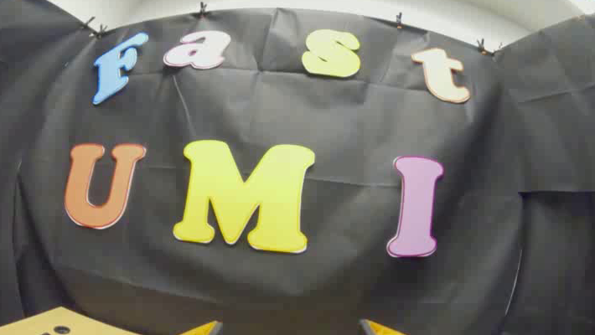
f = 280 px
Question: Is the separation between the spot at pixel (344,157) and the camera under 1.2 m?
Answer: yes

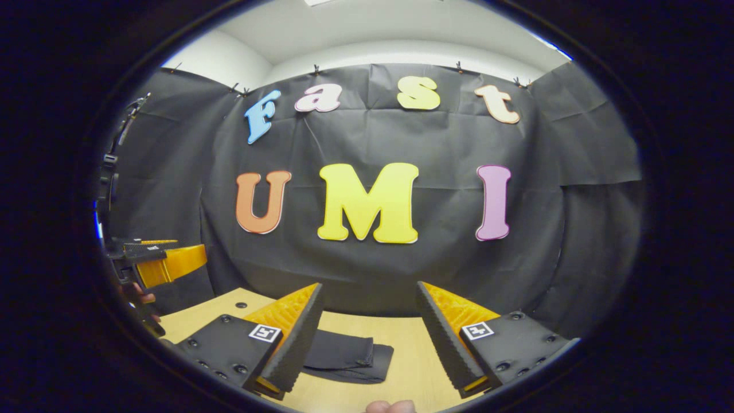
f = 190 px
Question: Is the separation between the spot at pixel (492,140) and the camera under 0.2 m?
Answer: no

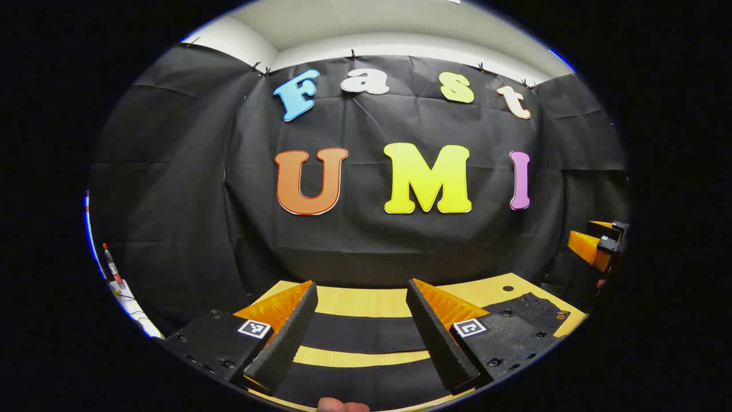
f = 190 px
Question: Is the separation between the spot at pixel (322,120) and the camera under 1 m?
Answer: yes

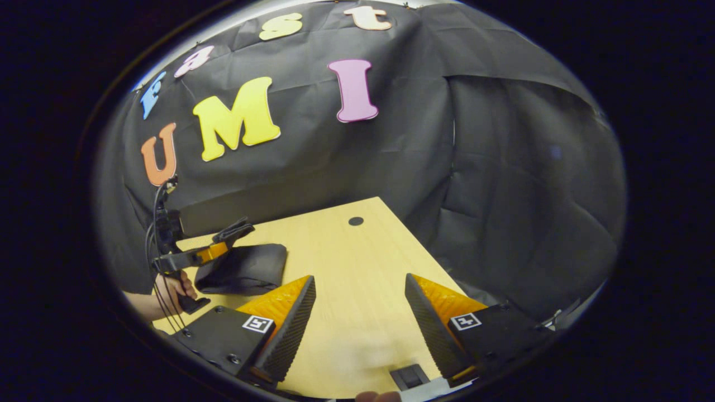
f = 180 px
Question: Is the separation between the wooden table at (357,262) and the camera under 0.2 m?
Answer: no

